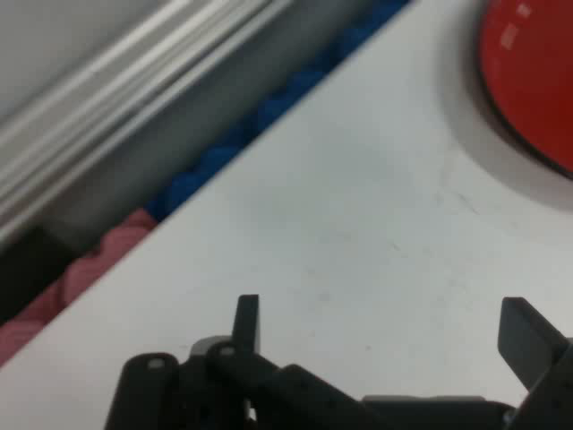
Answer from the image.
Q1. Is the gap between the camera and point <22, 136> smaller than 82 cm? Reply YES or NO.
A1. YES

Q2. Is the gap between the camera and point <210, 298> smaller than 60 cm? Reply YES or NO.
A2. YES

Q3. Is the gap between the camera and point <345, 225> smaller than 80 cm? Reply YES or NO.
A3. YES

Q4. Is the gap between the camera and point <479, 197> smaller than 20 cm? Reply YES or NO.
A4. NO

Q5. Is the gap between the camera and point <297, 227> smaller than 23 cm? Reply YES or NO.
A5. NO

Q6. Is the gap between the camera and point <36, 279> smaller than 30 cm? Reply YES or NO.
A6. NO

